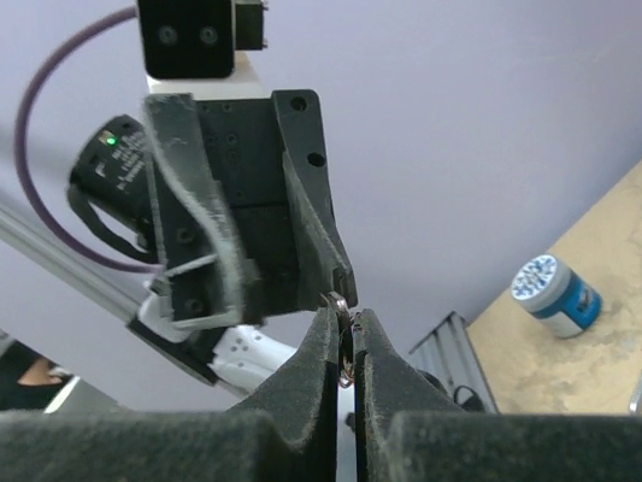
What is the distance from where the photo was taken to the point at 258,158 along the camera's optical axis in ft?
0.79

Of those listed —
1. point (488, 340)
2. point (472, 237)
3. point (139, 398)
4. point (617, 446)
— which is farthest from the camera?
point (139, 398)

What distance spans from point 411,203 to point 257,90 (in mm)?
480

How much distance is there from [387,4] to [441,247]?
32.2cm

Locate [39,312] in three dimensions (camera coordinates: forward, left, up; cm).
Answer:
(98.5, 51.8, -13.3)

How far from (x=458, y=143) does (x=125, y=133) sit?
18.87 inches

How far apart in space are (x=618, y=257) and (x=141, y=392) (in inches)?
34.73

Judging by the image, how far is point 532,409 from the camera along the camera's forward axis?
0.51m

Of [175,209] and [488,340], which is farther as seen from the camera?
[488,340]

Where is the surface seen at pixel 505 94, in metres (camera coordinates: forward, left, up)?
(0.657, -0.233, 0.185)

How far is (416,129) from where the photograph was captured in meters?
0.68

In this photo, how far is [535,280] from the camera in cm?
53.1

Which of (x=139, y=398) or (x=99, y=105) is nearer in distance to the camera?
(x=99, y=105)

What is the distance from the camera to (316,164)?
0.746 feet

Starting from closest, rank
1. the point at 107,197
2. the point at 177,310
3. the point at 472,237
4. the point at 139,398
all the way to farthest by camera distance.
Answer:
the point at 177,310
the point at 107,197
the point at 472,237
the point at 139,398

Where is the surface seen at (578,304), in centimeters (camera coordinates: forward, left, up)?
(51.6, -26.3, -6.4)

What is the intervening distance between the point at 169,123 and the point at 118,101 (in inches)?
20.72

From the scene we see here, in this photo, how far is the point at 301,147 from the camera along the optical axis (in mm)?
226

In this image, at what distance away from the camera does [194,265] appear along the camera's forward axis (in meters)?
0.22

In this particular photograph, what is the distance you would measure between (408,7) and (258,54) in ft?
0.62

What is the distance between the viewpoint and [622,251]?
21.96 inches

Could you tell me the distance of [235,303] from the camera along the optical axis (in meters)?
0.17

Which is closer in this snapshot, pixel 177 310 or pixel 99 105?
pixel 177 310
